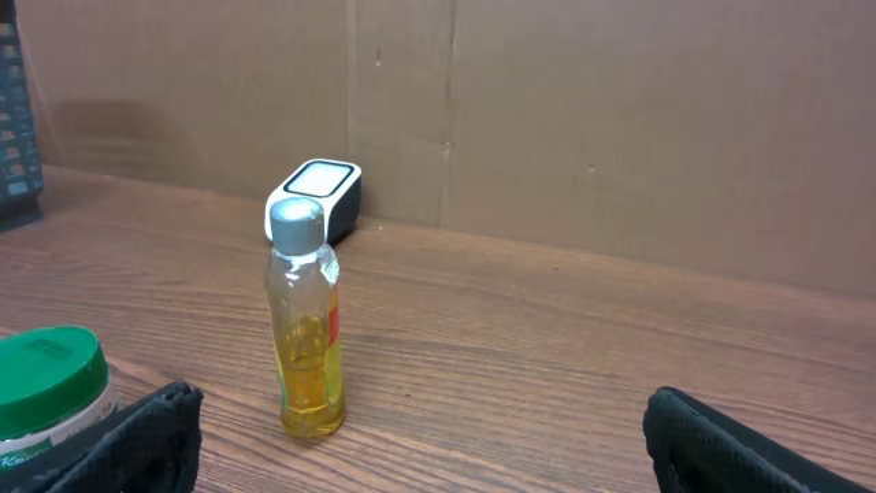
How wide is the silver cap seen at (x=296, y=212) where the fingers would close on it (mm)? Approximately 29 millimeters.
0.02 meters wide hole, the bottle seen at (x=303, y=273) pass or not No
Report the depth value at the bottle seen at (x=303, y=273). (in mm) Its depth is about 263 millimeters.
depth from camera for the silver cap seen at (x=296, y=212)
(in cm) Close to 25.4 centimeters.
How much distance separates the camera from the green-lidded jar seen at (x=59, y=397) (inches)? Its depth is about 9.0 inches.
